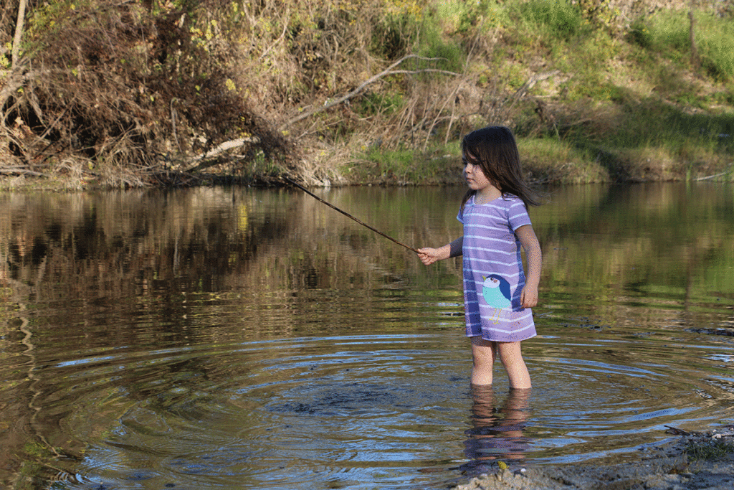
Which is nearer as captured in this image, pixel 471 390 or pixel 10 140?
pixel 471 390

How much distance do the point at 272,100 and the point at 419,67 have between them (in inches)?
214

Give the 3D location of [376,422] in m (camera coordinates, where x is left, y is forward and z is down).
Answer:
(-0.05, 4.27, 0.85)

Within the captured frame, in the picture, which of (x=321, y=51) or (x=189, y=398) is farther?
(x=321, y=51)

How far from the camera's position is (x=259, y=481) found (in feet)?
11.3

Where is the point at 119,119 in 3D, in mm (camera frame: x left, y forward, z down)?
(6135, 22234, -3107)

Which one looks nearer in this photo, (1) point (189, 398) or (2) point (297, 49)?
(1) point (189, 398)

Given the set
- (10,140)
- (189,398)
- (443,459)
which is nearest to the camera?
(443,459)

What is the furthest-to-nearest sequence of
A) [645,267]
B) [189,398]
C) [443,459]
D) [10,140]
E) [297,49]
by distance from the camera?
[297,49]
[10,140]
[645,267]
[189,398]
[443,459]

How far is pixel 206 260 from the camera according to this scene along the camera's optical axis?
10.5 metres

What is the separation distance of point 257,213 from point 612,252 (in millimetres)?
7461

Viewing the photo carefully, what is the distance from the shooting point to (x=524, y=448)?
382 cm

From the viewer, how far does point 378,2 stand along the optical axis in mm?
26875

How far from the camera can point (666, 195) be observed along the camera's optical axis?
74.0 feet

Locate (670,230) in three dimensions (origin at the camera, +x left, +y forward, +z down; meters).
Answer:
(-4.80, 14.18, -0.23)

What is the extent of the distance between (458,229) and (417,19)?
51.1ft

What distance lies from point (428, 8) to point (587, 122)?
6.41m

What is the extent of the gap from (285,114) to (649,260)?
49.7 feet

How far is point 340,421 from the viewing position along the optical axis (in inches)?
169

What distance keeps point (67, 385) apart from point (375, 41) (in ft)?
81.1

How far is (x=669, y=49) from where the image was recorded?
127ft

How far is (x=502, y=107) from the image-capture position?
88.8ft

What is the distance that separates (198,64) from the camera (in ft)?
76.2
